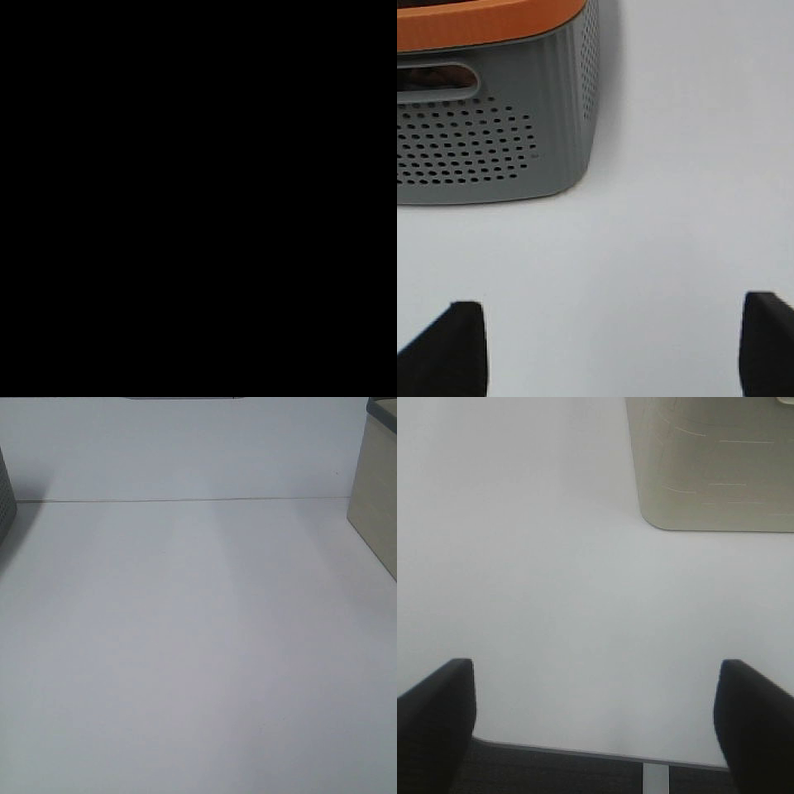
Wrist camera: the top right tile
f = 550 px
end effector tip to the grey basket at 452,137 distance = 31.7 centimetres.
